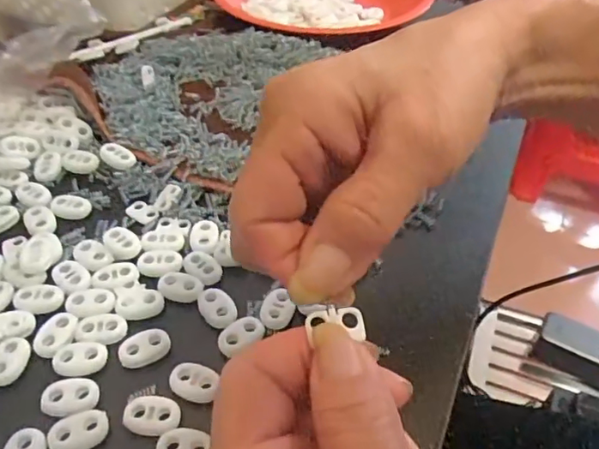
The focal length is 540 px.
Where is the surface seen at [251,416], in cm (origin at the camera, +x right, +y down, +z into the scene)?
(-1.3, 5.1, 14.5)

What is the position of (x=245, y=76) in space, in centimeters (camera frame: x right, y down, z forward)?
(-4.2, -11.3, 41.3)

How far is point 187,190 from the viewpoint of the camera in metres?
0.318

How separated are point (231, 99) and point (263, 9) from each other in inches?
5.37

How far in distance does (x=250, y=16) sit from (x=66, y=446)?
0.369m

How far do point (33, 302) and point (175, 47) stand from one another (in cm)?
25.9

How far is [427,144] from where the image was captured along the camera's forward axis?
0.165 meters

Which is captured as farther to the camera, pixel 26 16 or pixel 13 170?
pixel 26 16

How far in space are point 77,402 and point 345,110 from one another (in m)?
0.160

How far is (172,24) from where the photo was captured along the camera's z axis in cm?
47.3

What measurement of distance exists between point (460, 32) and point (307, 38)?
24.7 cm

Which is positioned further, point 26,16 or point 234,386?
point 26,16

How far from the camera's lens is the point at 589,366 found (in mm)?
710

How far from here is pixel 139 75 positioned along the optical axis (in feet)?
1.305

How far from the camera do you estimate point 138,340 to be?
0.243 metres

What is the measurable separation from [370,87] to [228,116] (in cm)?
22.4

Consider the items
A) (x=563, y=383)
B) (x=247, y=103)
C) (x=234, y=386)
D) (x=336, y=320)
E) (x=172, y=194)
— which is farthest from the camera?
(x=563, y=383)

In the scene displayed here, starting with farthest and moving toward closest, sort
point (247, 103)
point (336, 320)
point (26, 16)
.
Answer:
point (26, 16) > point (247, 103) > point (336, 320)

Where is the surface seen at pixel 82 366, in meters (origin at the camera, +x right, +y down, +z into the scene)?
(-0.094, 0.062, 0.236)

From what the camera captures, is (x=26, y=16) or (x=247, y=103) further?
(x=26, y=16)

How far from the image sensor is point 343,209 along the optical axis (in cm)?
16.5

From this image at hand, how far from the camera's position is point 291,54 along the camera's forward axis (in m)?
0.418

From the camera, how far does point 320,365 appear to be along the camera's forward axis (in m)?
0.158
